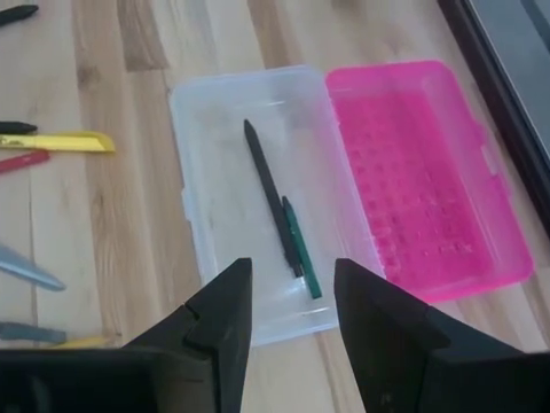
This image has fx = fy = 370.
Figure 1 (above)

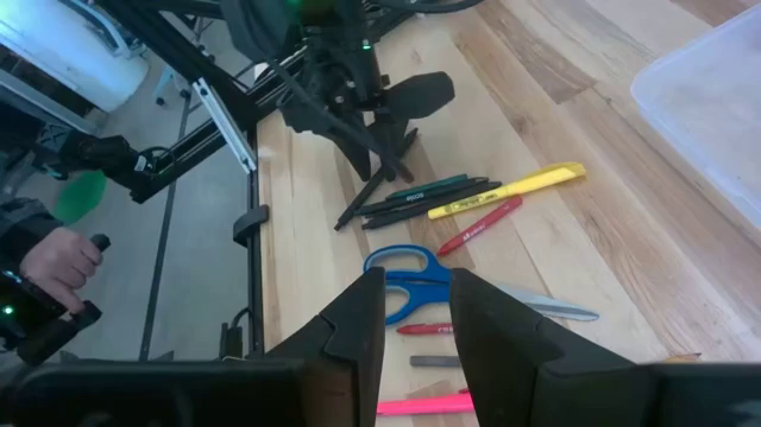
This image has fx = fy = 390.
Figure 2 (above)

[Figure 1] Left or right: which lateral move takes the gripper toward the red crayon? left
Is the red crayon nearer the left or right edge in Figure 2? right
